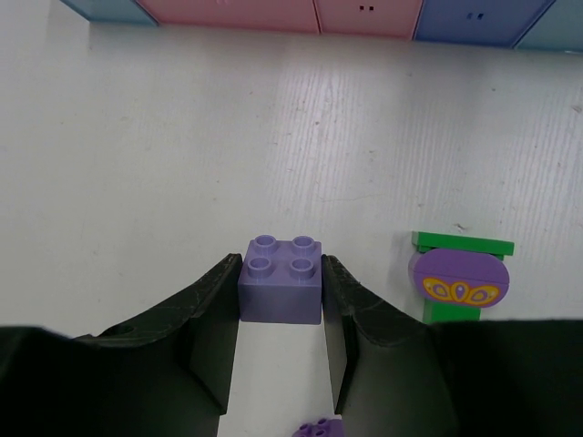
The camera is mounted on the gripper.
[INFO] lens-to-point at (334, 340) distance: 9.5 cm
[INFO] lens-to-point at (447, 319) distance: 24.9 cm
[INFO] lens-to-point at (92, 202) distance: 33.3 cm
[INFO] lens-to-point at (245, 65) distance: 30.7 cm
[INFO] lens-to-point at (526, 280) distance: 26.7 cm
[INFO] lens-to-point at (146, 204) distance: 32.3 cm
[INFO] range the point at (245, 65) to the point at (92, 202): 19.0 cm
